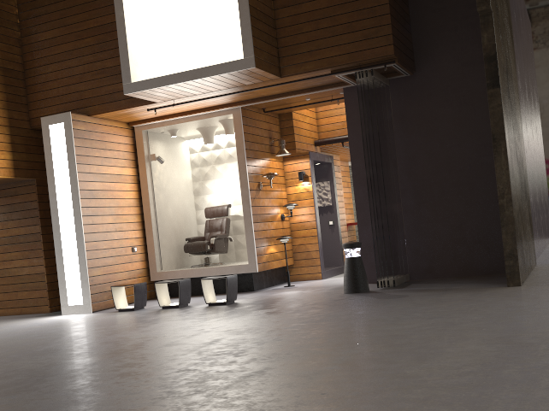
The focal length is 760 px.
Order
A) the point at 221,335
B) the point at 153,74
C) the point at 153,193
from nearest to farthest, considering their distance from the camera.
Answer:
the point at 221,335 < the point at 153,74 < the point at 153,193

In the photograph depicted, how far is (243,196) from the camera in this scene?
1229 centimetres

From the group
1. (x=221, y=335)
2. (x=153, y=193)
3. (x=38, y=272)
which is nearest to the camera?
(x=221, y=335)

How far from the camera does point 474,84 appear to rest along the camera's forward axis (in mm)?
11115

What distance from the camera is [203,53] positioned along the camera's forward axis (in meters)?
12.0

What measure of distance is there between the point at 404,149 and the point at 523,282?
2.95m

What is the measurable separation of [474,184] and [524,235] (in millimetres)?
1179

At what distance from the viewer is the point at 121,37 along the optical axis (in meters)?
10.6

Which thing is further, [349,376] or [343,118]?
[343,118]

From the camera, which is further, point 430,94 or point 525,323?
point 430,94

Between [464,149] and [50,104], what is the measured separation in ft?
21.3

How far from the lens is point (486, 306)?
7.39m

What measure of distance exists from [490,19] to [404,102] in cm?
253

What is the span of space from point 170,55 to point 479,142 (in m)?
4.76

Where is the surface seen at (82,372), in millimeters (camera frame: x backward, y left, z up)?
(-5685, 1473, -1286)

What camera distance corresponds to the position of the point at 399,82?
37.8ft

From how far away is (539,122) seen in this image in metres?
19.6

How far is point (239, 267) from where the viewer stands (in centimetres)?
1232

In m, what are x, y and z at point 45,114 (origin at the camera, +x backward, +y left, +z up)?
(-12.19, 3.71, 1.49)

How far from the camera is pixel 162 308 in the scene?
10.8m

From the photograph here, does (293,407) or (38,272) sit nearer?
(293,407)

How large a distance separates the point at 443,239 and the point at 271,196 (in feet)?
10.5

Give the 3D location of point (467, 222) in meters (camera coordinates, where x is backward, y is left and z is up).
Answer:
(-11.15, -2.78, -0.25)
